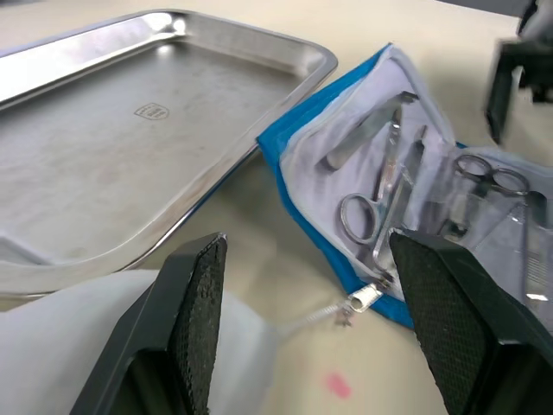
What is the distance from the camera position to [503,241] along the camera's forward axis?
0.177 m

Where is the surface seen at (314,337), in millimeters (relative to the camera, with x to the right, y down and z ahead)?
(14, 52, 135)

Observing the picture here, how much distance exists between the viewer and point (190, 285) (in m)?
0.066

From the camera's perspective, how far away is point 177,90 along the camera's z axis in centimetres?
28.1

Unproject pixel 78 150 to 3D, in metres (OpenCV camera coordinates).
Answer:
(-0.127, -0.035, 0.214)

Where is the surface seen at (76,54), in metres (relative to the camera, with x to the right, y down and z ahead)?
(-0.169, -0.127, 0.281)

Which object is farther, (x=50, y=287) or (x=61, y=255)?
(x=61, y=255)

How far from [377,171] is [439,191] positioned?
5.1 centimetres

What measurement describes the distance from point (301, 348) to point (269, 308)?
21mm

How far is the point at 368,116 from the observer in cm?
17.4

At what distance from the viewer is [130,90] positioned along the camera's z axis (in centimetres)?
27.7

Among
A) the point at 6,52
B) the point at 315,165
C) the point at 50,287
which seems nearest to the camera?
the point at 50,287

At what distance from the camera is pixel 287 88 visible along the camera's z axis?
0.291m

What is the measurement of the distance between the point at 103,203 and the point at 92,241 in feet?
0.089

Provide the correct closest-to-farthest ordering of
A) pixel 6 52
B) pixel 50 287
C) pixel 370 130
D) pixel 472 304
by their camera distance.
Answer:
pixel 472 304 < pixel 50 287 < pixel 370 130 < pixel 6 52

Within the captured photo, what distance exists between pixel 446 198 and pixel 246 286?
0.414 feet

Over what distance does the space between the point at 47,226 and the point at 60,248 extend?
1.8 cm

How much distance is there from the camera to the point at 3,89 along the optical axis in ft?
0.788

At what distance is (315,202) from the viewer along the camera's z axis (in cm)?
14.5

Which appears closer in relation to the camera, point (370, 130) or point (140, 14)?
point (370, 130)

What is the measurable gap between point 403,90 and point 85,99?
0.764 ft

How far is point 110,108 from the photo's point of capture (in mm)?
254

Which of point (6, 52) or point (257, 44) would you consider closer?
point (6, 52)
